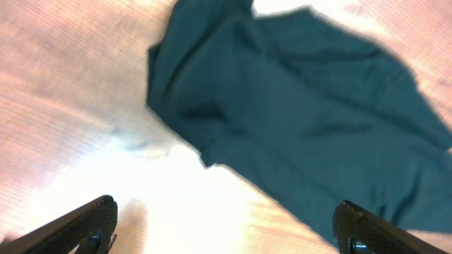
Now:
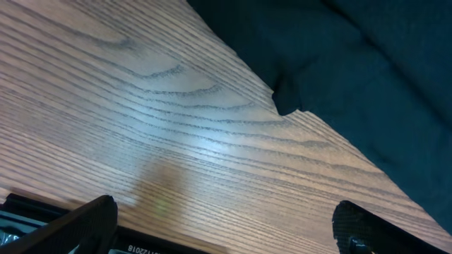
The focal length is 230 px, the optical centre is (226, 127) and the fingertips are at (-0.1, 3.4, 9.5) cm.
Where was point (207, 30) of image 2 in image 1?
[163, 124]
